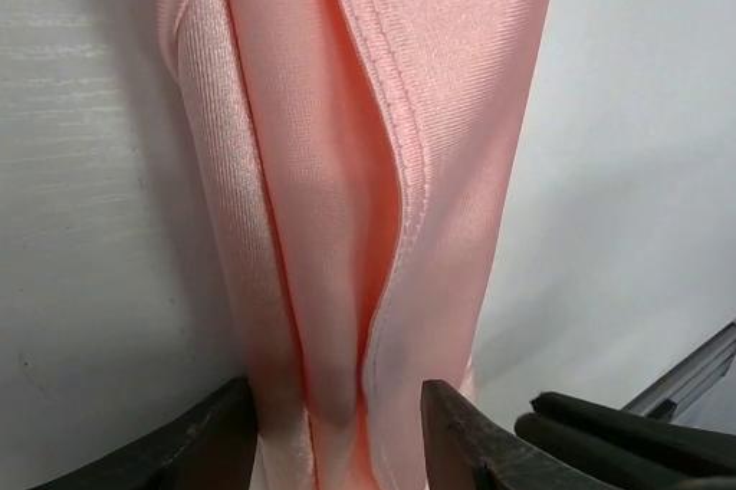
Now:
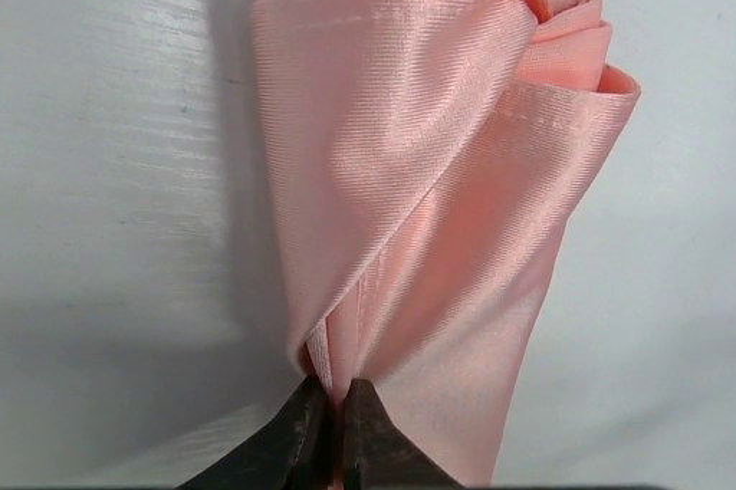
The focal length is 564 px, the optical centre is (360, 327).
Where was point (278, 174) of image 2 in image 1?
moved
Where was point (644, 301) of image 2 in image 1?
[627, 23]
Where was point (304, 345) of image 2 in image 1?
moved
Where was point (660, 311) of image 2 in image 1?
[641, 42]
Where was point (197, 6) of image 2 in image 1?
moved
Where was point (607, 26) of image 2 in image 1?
out of view
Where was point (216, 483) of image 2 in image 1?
on the gripper
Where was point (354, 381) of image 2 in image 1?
moved
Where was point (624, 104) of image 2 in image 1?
out of view
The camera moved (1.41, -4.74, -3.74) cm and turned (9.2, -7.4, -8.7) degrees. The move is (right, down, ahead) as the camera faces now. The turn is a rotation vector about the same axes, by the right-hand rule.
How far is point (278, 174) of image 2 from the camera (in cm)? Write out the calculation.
Same point in image 1: it moved, so can't triangulate
Depth by eye ≈ 11.6 cm
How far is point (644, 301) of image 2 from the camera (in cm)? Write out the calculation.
Same point in image 1: (627, 23)
Lens distortion: small
Corrected for the turn = (627, 23) rotated by (-9.2, 7.4, 8.7) degrees = (738, 162)
Shift in y = 162 − 301 = -139 px
Pixels from centre = 162 − 327 = -165 px
Depth = (focal length × move down − pixels from centre × move ahead) / shift = (564 × (-4.74) − (-165) × (-3.74)) / (-139) = (-2673.36 − 617.1) / (-139) = -3290.46 / (-139) = 23.7 cm
